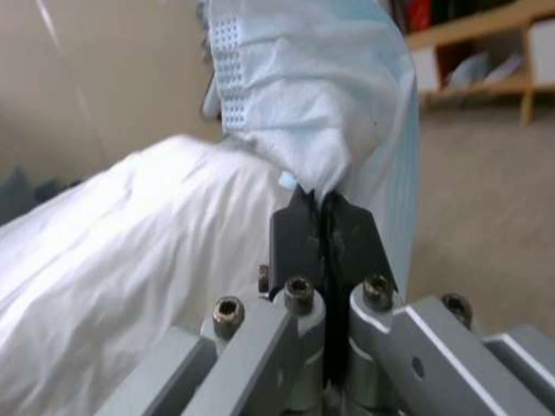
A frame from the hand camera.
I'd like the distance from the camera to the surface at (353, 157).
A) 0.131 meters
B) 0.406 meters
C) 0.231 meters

A

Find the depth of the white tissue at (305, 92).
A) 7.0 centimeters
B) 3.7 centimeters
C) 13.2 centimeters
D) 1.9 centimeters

C

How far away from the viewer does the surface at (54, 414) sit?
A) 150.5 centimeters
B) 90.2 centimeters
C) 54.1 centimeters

C

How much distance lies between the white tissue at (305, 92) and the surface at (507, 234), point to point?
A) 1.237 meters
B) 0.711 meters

A

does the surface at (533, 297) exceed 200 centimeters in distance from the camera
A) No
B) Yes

A

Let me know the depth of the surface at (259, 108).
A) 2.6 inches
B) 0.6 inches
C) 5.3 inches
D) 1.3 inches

C

